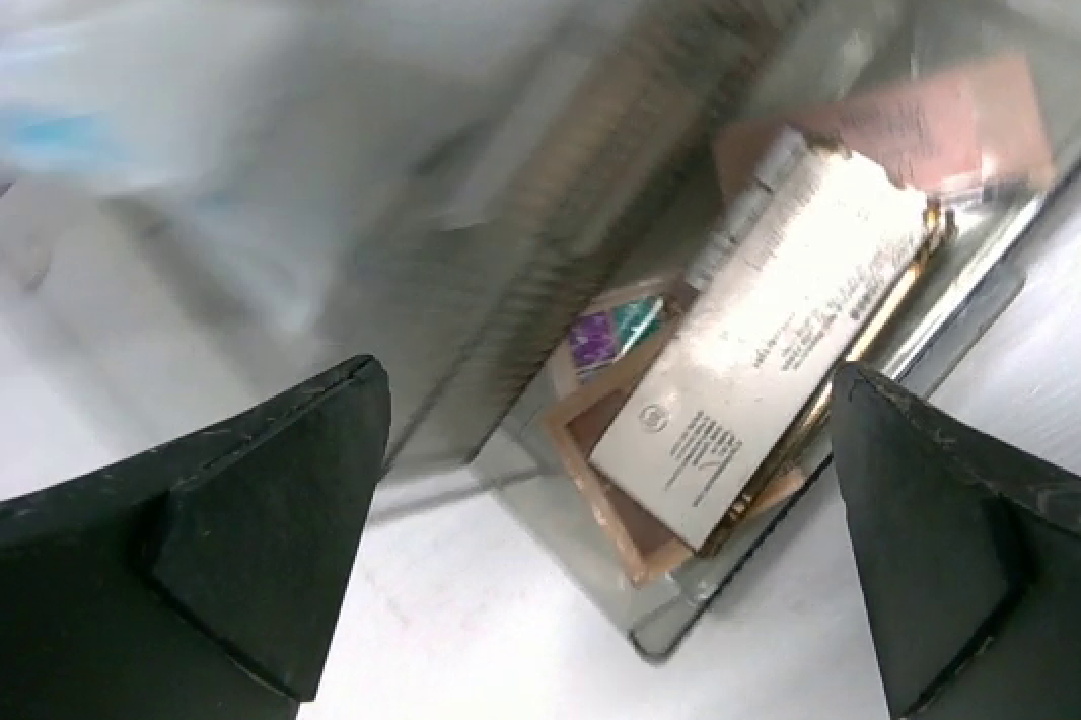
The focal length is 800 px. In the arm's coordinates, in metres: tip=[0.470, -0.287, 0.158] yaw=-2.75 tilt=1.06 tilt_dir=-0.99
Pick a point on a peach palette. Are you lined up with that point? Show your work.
Peach palette: pixel (629, 514)
Going straight down, the gripper lands at: (724, 388)
Gap right in the picture ≈ -0.035 m
Gap up in the picture ≈ -0.041 m
Picture right, in the arm's axes = (cos(yaw), sin(yaw)) = (cos(-2.75), sin(-2.75)) = (-0.924, -0.382)
Picture up, in the arm's axes = (-sin(yaw), cos(yaw)) = (0.382, -0.924)
Move = gap right × picture right + gap up × picture up = -0.035 × (-0.924, -0.382) + (-0.041) × (0.382, -0.924) = (0.017, 0.051) m
Goal = tip + move = (0.470, -0.287) + (0.017, 0.051) = (0.487, -0.236) m
Distance to move = √(0.017² + 0.051²) = 0.054 m
Lined up (within 0.02 m)? 0.054 ≥ 0.02, so no
